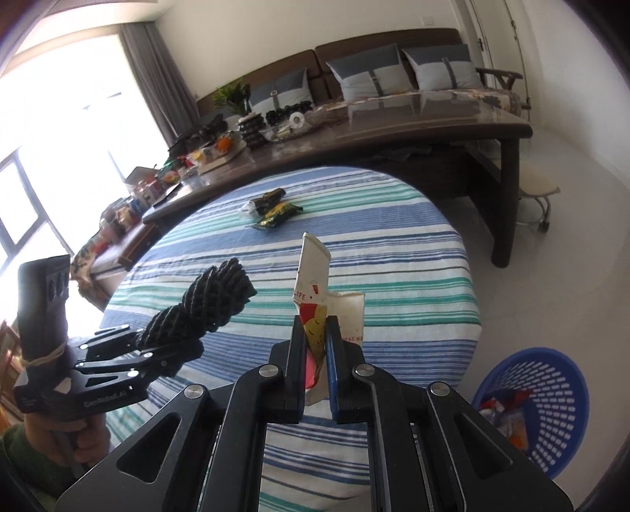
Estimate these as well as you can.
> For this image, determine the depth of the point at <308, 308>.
Estimated at 11.6 centimetres.
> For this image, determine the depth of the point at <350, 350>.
Estimated at 9.4 centimetres.
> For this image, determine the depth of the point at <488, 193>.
Estimated at 61.8 centimetres.
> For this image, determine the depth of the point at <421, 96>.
Estimated at 79.8 centimetres.
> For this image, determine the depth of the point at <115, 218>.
Estimated at 103.4 centimetres.
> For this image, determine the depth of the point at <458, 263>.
Estimated at 21.0 centimetres.
